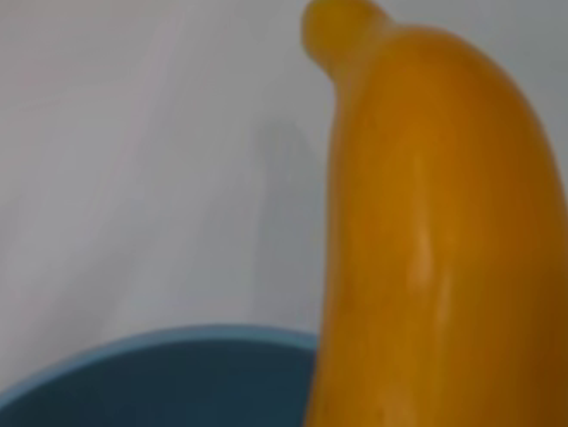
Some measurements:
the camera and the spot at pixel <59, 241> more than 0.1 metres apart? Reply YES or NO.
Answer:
YES.
